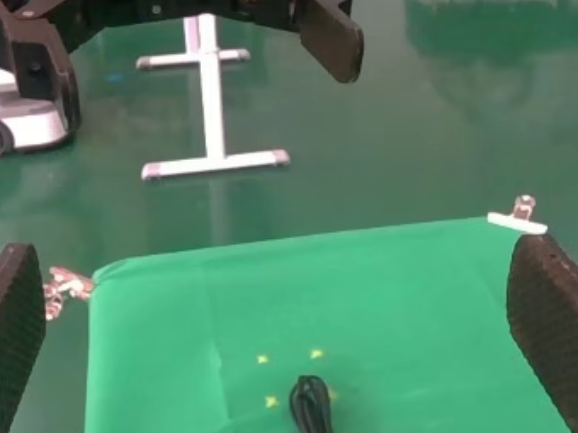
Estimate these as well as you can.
So how far away from us is the spot at 116,296 in this picture (m)? Tell me briefly.
Estimated at 0.892 m.
What depth does the camera see the spot at 577,394 at (m)? Tell me briefly.
I'd estimate 0.126 m.
Estimate the camera's range to the spot at 429,248. In m, please. Tell me briefly.
It's about 0.989 m away.
What's the depth to the spot at 356,352 (m)? Tell me briefly.
It's about 0.822 m away.
For the spot at 555,311 and the spot at 206,265, which is farther from the camera? Tell me briefly.
That's the spot at 206,265.
